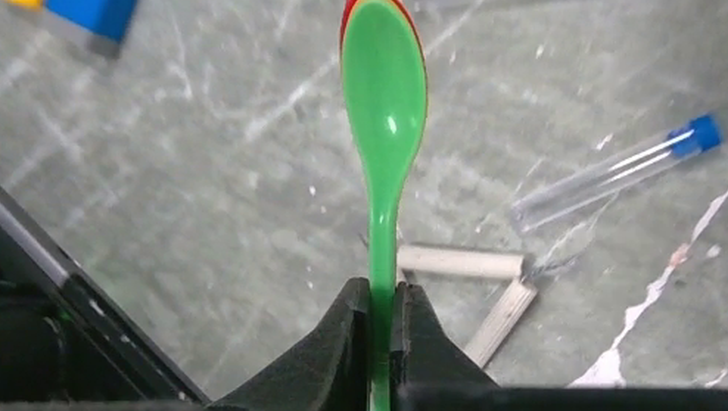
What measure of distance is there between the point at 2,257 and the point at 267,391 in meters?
0.357

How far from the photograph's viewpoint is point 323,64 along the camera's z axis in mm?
310

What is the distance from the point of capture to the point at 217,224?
0.330 meters

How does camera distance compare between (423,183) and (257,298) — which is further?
(257,298)

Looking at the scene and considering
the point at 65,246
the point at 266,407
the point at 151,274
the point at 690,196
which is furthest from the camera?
the point at 65,246

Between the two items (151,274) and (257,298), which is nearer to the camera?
(257,298)

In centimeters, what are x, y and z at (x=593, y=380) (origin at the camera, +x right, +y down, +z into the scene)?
(9.1, 6.9, 24.4)

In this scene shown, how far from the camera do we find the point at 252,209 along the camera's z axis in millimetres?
322

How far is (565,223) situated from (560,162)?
0.98 inches

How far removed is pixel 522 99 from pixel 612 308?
9.3 centimetres

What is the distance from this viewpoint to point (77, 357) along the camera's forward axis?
347 mm

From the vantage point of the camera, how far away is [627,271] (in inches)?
9.52

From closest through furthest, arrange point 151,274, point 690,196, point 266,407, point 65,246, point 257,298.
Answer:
point 266,407
point 690,196
point 257,298
point 151,274
point 65,246

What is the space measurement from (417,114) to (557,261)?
0.504ft

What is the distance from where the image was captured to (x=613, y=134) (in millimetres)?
248

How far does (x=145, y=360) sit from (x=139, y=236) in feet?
0.215

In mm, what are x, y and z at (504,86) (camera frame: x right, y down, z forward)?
(60, -51, 270)

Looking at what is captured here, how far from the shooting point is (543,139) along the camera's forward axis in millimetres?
261

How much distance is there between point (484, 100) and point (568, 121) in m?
0.037

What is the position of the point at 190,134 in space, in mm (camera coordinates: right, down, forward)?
(-90, -37, 342)

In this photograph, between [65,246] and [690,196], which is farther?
[65,246]

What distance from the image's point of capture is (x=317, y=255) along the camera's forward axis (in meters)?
0.303

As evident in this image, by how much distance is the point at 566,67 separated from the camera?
25.9 centimetres
